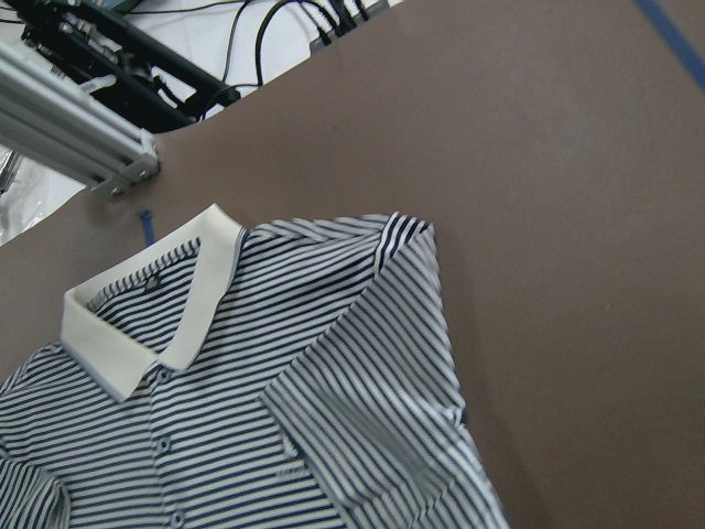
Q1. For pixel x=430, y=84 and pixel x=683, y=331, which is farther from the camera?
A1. That's pixel x=430, y=84.

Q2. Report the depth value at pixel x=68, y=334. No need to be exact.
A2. Pixel x=68, y=334 sits about 42 cm away.

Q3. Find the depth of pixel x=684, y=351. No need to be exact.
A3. Around 25 cm.

